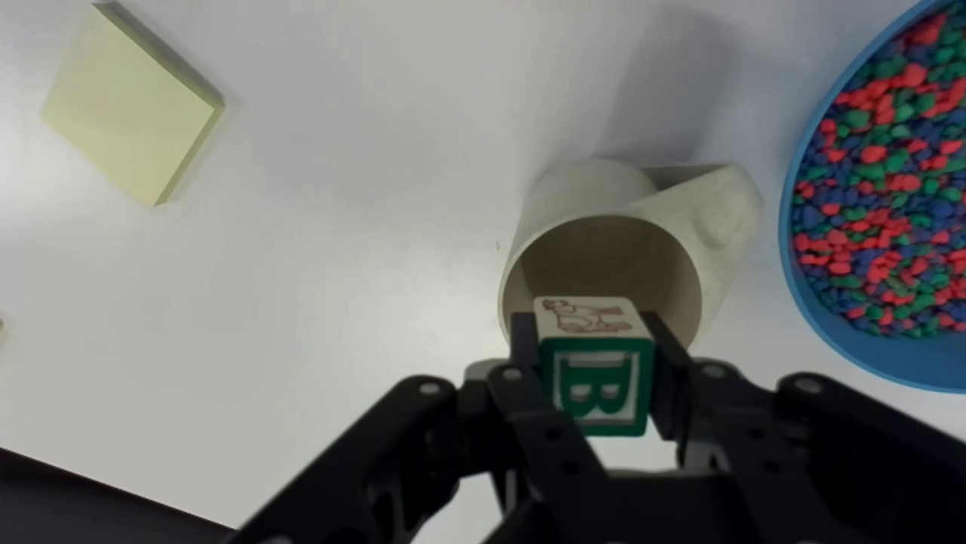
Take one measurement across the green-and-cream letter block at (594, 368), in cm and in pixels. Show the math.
Real span ≈ 4.2 cm
Edges: (594, 296), (594, 436)
Span in the image = 436 - 296 = 140 px
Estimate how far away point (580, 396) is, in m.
0.150
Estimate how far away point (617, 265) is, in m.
0.296
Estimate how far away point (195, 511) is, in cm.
44.0
